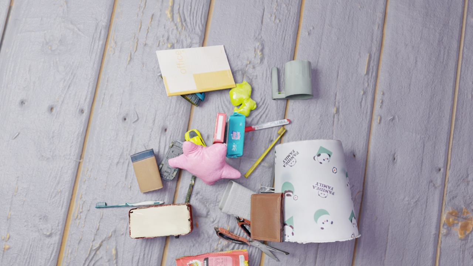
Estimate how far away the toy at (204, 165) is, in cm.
92.2
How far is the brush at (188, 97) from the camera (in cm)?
99.0
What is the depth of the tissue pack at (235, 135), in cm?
97.3
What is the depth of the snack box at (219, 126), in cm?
94.0
